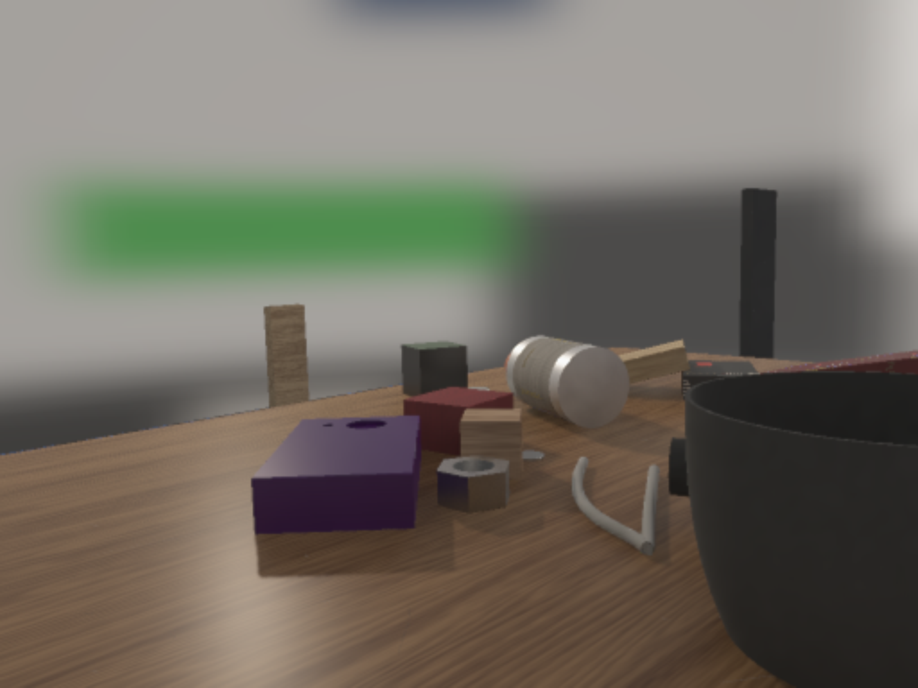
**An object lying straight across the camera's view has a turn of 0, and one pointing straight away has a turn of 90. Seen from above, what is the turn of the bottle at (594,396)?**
69 degrees

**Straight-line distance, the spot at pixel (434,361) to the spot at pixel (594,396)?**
0.192m

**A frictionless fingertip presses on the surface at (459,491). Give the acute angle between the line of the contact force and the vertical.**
90 degrees

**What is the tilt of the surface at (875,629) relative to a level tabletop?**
78 degrees

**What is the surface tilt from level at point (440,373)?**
90 degrees

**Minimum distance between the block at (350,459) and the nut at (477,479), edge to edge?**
0.012m

